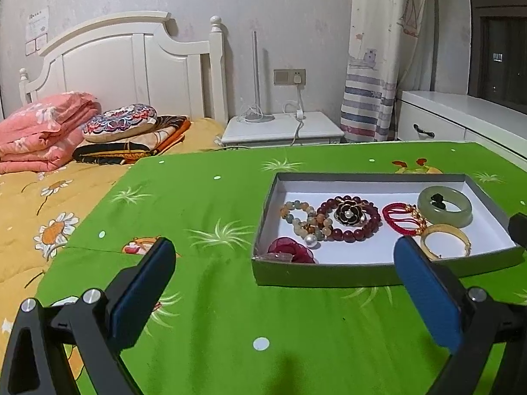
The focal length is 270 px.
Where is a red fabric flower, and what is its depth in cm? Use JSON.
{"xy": [301, 254], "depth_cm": 23.4}
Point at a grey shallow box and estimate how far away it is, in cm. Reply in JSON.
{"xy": [370, 255], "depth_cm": 25.1}
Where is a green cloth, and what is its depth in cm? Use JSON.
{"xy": [349, 363], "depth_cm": 14.9}
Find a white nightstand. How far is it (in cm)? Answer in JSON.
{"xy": [318, 129], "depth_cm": 117.9}
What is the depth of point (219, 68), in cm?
130.8
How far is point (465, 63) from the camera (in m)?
0.947
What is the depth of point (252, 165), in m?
0.465
